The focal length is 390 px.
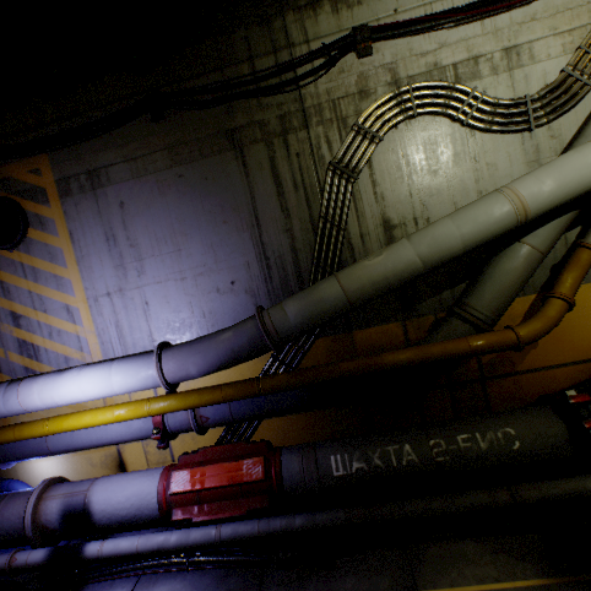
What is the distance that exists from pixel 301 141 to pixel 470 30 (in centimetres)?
255

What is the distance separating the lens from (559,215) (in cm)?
477

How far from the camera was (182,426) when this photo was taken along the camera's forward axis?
5.31 meters

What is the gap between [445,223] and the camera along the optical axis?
175 inches

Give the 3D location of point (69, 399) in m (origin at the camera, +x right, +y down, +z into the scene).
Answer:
(-2.95, 1.35, 4.89)

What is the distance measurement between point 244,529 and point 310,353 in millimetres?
2445

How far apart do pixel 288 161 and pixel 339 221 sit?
112 centimetres

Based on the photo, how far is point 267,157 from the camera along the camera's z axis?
5625mm

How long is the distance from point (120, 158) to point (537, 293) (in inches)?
246

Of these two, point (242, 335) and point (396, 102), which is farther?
point (396, 102)

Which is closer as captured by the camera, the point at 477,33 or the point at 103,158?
the point at 477,33

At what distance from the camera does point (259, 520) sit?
446 centimetres

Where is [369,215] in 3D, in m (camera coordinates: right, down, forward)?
(1.02, -1.12, 5.61)

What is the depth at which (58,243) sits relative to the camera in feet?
19.5

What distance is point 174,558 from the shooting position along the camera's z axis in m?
4.42

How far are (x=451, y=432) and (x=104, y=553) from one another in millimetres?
4390

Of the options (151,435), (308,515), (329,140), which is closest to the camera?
(308,515)

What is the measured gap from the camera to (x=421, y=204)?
5.56m

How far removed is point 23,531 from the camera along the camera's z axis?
5001 mm

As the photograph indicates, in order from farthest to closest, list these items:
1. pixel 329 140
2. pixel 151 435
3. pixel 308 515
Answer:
pixel 329 140
pixel 151 435
pixel 308 515

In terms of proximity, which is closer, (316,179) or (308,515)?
(308,515)

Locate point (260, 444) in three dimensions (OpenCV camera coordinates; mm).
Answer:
(-484, 1993, 5184)

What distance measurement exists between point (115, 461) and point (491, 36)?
8.23 m
